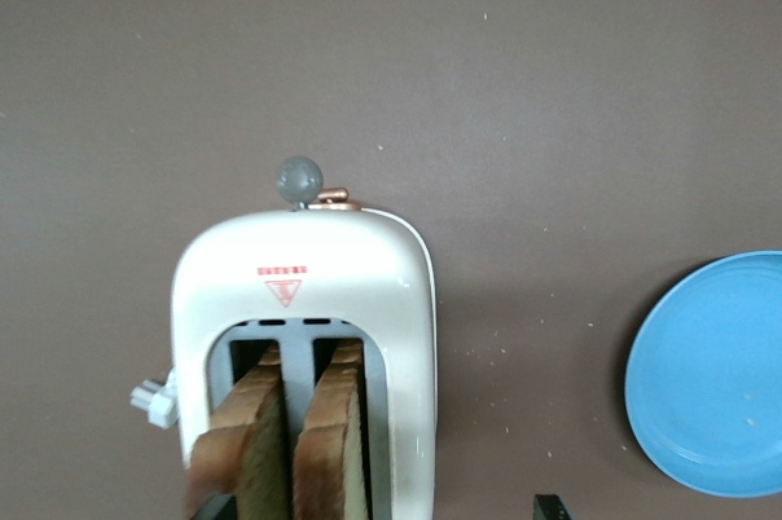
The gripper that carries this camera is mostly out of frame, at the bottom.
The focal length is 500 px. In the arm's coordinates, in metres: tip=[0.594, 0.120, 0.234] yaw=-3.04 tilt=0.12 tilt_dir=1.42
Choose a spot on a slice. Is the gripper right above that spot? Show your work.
Slice: pixel (329, 481)
Where the gripper would land: (403, 405)
Gap right in the image ≈ -0.024 m
Gap up in the image ≈ -0.005 m
Image right, in the arm's axes = (cos(yaw), sin(yaw)) = (cos(-3.04), sin(-3.04)) = (-0.995, -0.101)
Image up, in the arm's axes = (-sin(yaw), cos(yaw)) = (0.101, -0.995)
Move = gap right × image right + gap up × image up = -0.024 × (-0.995, -0.101) + (-0.005) × (0.101, -0.995) = (0.023, 0.007) m
Target = tip + move = (0.594, 0.120) + (0.023, 0.007) = (0.617, 0.127) m
Length of the move = √(0.023² + 0.007²) = 0.024 m
Lined up (within 0.02 m)? 0.024 ≥ 0.02, so no
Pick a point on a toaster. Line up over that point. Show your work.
Toaster: pixel (326, 270)
Where the gripper would land: (403, 405)
Gap right in the image ≈ -0.033 m
Gap up in the image ≈ 0.068 m
Image right, in the arm's axes = (cos(yaw), sin(yaw)) = (cos(-3.04), sin(-3.04)) = (-0.995, -0.101)
Image up, in the arm's axes = (-sin(yaw), cos(yaw)) = (0.101, -0.995)
Move = gap right × image right + gap up × image up = -0.033 × (-0.995, -0.101) + 0.068 × (0.101, -0.995) = (0.040, -0.064) m
Target = tip + move = (0.594, 0.120) + (0.040, -0.064) = (0.634, 0.056) m
Length of the move = √(0.040² + (-0.064)²) = 0.075 m
Lined up already (within 0.02 m)? 0.075 ≥ 0.02, so no
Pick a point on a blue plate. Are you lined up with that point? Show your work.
Blue plate: pixel (726, 382)
Where the gripper would land: (403, 405)
Gap right in the image ≈ 0.252 m
Gap up in the image ≈ -0.046 m (as if seen from straight overhead; perspective puts the point's pixel above the landing spot)
Image right, in the arm's axes = (cos(yaw), sin(yaw)) = (cos(-3.04), sin(-3.04)) = (-0.995, -0.101)
Image up, in the arm's axes = (-sin(yaw), cos(yaw)) = (0.101, -0.995)
Move = gap right × image right + gap up × image up = 0.252 × (-0.995, -0.101) + (-0.046) × (0.101, -0.995) = (-0.255, 0.020) m
Target = tip + move = (0.594, 0.120) + (-0.255, 0.020) = (0.339, 0.140) m
Length of the move = √((-0.255)² + 0.020²) = 0.256 m
Lined up (within 0.02 m)? 0.256 ≥ 0.02, so no
